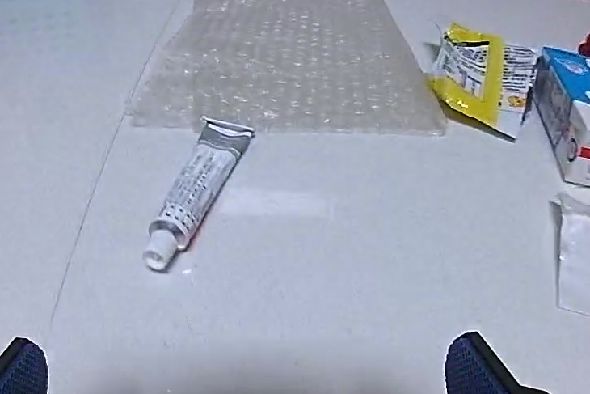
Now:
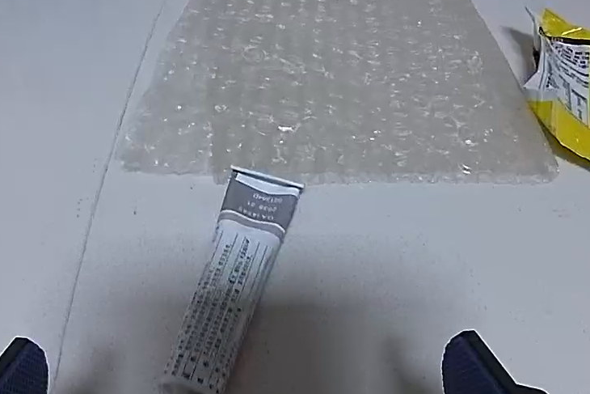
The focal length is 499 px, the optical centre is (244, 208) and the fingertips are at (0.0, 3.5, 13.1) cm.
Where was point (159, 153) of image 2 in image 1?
[156, 114]
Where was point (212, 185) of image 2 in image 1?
[191, 134]
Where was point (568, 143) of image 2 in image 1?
[459, 108]
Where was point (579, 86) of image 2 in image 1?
[475, 74]
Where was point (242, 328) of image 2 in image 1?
[206, 198]
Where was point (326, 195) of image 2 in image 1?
[271, 139]
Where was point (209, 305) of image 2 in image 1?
[185, 184]
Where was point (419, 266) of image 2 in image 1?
[338, 182]
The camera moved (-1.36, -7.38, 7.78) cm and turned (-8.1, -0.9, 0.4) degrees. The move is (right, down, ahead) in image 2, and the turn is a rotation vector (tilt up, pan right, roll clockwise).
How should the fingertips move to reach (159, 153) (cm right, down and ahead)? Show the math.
Match in image 1: (156, 114)
Lens distortion: small
Corrected for the turn = (156, 114) rotated by (8.1, 0.9, -0.4) degrees = (160, 39)
Parallax in y = 39 - 153 = -114 px
Pixels from centre = 39 - 208 = -169 px
Depth = (focal length · move down - pixels from centre · move ahead) / parallax = (499 · (-7.38) - (-169) · 7.78) / (-114) = (-3682.62 - (-1314.82)) / (-114) = -2367.8 / (-114) = 20.8 cm
Right of the camera = (x - centre x) · depth / focal length = (159 - 244) · 20.8 / 499 = -3.5 cm
Down from the camera = (y - centre y) · depth / focal length = (153 - 208) · 20.8 / 499 = -2.3 cm
From the fingertips = (right, down, depth) - fingertips = (-3.5, -2.3, 20.8) - (0.0, 3.5, 13.1) = (-3.5, -5.8, 7.7) cm
Between the fingers? no
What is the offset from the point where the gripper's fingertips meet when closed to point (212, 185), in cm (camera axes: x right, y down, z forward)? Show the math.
Match in image 1: (191, 134)
Lens distortion: small
Corrected for the turn = (191, 134) rotated by (8.1, 0.9, -0.4) degrees = (197, 60)
Parallax in y = 60 - 185 = -125 px
Pixels from centre = 60 - 208 = -148 px
Depth = (focal length · move down - pixels from centre · move ahead) / parallax = (499 · (-7.38) - (-148) · 7.78) / (-125) = (-3682.62 - (-1151.44)) / (-125) = -2531.18 / (-125) = 20.2 cm
Right of the camera = (x - centre x) · depth / focal length = (212 - 244) · 20.2 / 499 = -1.3 cm
Down from the camera = (y - centre y) · depth / focal length = (185 - 208) · 20.2 / 499 = -0.9 cm
From the fingertips = (right, down, depth) - fingertips = (-1.3, -0.9, 20.2) - (0.0, 3.5, 13.1) = (-1.3, -4.4, 7.1) cm
Between the fingers? no
